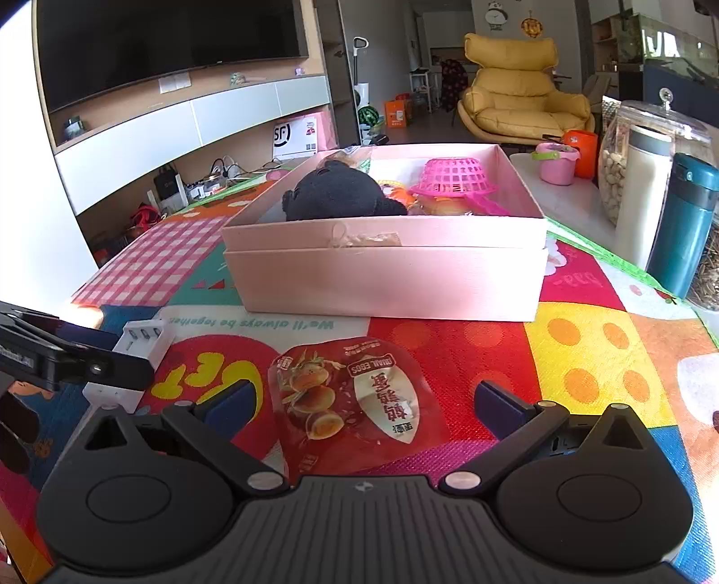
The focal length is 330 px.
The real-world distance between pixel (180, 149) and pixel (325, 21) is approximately 148.9 cm.
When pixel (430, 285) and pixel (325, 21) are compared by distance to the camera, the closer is pixel (430, 285).
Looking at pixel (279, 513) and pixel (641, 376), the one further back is pixel (641, 376).
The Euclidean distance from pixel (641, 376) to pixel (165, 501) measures 22.6 cm.
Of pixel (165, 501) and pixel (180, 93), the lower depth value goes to pixel (165, 501).
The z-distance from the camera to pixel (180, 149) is 96.5 cm.
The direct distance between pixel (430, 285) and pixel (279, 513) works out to 15.4 cm.
